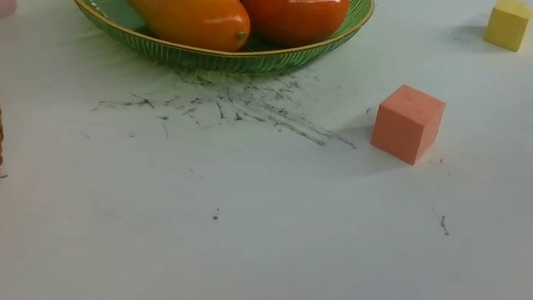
From the viewpoint of this photo, the yellow cube at pixel [508, 22] is 664 mm away.
For the yellow cube at pixel [508, 22], the width is 37 mm.
